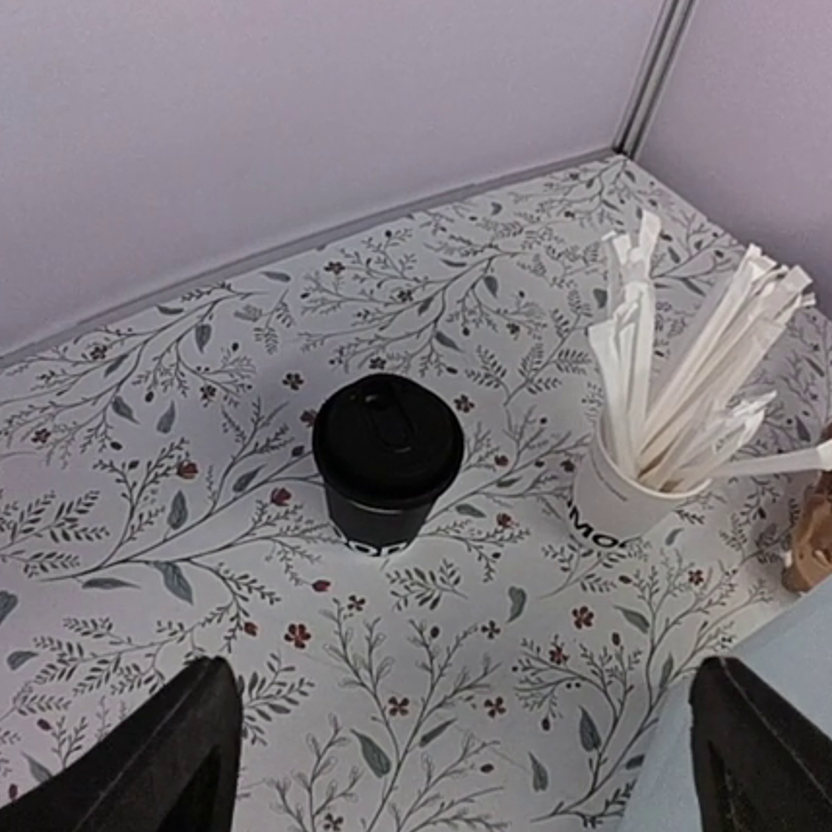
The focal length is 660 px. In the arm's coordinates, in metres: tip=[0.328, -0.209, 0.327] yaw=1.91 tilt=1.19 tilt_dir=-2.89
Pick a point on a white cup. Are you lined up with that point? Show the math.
White cup: pixel (613, 509)
Where the gripper would land if lowered vertically: (353, 808)
Offset right in the picture ≈ 0.152 m
Offset up in the picture ≈ 0.188 m
Picture right, in the arm's axes = (cos(yaw), sin(yaw)) = (cos(1.91), sin(1.91)) = (-0.333, 0.943)
Picture up, in the arm's axes = (-sin(yaw), cos(yaw)) = (-0.943, -0.333)
Move = offset right · picture right + offset up · picture up = 0.152 · (-0.333, 0.943) + 0.188 · (-0.943, -0.333) = (-0.228, 0.081) m
Goal = tip + move = (0.328, -0.209) + (-0.228, 0.081) = (0.100, -0.128) m
Length of the move = √((-0.228)² + 0.081²) = 0.242 m
Lined up (within 0.02 m)? 0.242 ≥ 0.02, so no
